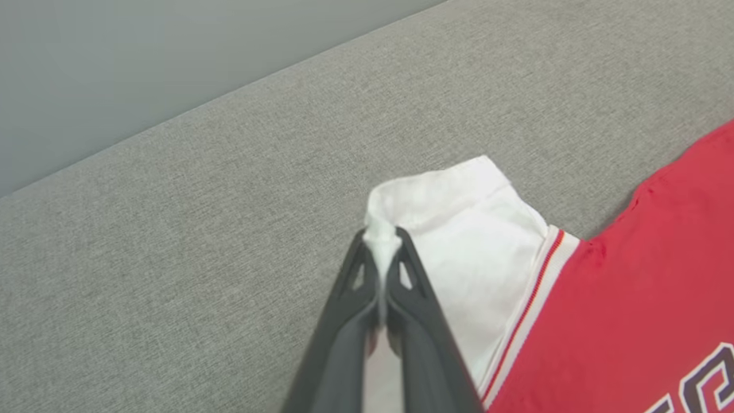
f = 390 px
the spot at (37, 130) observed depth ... 0.445 metres
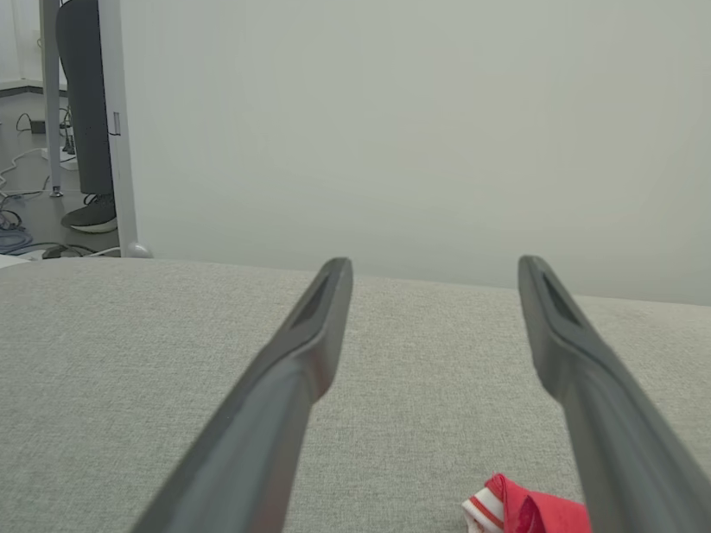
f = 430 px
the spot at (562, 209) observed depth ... 0.678 metres
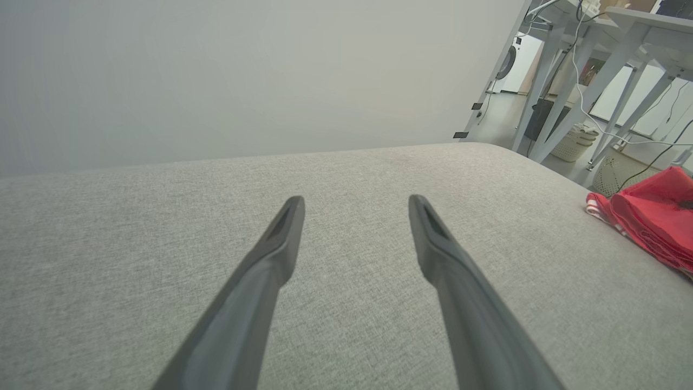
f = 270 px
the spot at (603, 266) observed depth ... 0.255 metres
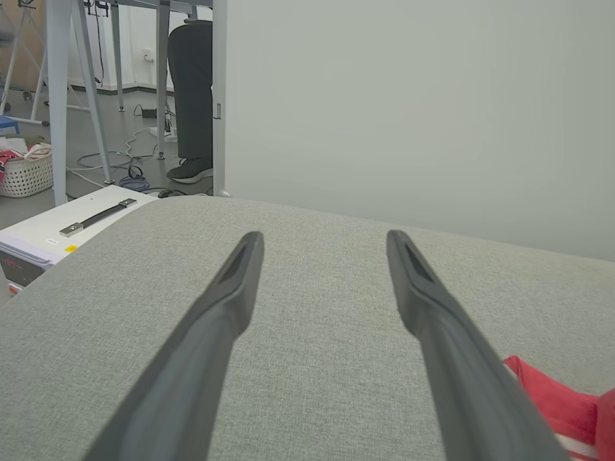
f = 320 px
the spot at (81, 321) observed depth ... 0.281 metres
